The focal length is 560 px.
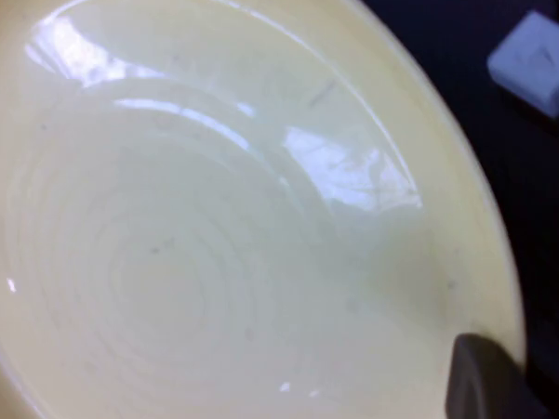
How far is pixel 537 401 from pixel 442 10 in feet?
1.370

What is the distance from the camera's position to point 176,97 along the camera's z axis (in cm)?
15.2

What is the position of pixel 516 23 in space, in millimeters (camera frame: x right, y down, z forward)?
(170, -134, 415)

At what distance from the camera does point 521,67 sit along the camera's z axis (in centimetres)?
37.3

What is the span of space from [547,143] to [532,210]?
46 millimetres

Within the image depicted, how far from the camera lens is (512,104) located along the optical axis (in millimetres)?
397

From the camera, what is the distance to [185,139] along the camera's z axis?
15.4 centimetres

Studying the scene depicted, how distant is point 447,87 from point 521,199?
0.344 feet

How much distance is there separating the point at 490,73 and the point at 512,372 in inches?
13.57

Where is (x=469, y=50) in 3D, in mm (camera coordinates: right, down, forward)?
(141, -118, 428)

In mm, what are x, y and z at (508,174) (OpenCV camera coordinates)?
(153, -24, 383)

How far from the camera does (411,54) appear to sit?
45.4 centimetres

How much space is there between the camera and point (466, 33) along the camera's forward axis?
43.4cm

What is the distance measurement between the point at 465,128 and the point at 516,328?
32.4 cm

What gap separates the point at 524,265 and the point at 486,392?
29.4 cm

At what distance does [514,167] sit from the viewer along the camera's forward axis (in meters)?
0.382

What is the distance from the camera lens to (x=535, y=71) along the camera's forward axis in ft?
1.204

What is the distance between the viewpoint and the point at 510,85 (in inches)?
15.27
